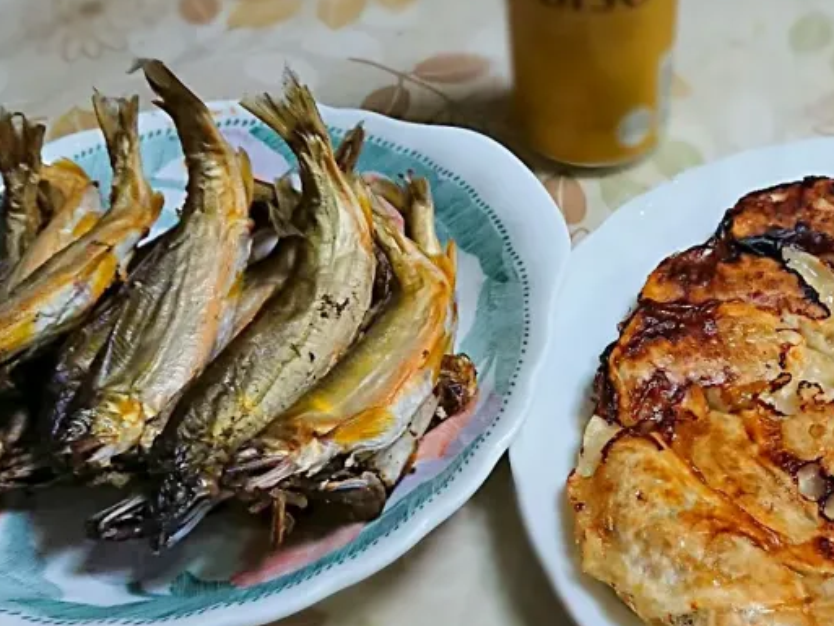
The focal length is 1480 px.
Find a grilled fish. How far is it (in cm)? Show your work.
Position in the image: (278, 327)
Edge pixels: (161, 545), (327, 132)
Apparent size = sqrt((327 - 161)^2 + (545 - 132)^2) = 445 px
True size ≈ 13.3 cm
Distance from the camera = focal length * true size / apparent size = 1480 * 13.3 / 445 = 44.2 cm
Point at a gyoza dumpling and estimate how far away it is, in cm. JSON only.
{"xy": [761, 573], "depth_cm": 40.8}
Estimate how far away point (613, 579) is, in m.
0.412
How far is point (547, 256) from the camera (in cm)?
48.1
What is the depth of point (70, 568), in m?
0.423
